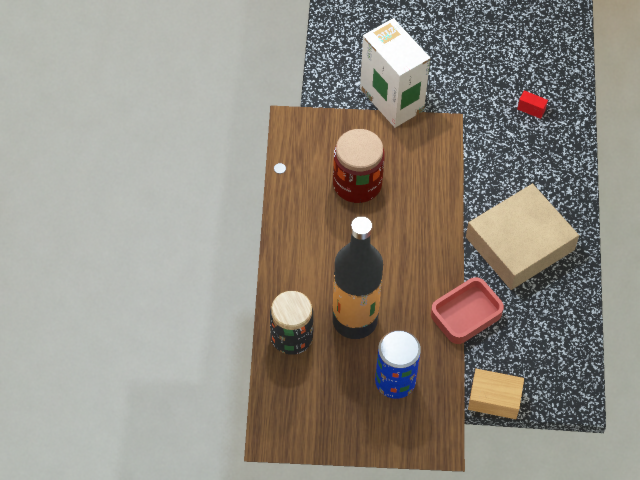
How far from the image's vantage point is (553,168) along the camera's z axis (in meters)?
2.706

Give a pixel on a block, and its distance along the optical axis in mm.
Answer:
[532, 104], 2738 mm

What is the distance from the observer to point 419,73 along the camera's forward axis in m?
2.646

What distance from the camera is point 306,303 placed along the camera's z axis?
244.3 centimetres

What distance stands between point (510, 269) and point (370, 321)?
0.835 feet

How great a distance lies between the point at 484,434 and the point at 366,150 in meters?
1.077

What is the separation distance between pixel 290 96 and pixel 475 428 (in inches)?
39.77

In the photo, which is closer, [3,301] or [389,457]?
[389,457]

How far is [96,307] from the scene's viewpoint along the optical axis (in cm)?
358.6

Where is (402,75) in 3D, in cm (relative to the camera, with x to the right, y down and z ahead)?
(14.1, -28.1, 261.4)

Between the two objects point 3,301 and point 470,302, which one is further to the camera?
point 3,301

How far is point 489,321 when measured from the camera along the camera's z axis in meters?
2.524

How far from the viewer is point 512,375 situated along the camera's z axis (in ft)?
8.197

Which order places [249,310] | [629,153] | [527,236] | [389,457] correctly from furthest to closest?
[629,153] → [249,310] → [527,236] → [389,457]

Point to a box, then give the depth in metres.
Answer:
(394, 72), 2.621 metres

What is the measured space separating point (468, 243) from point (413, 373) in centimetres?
31.6

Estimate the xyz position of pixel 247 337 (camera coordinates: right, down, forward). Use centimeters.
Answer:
(-16.8, 22.7, 355.1)

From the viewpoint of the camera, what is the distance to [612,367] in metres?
3.525

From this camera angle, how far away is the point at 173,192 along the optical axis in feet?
12.308
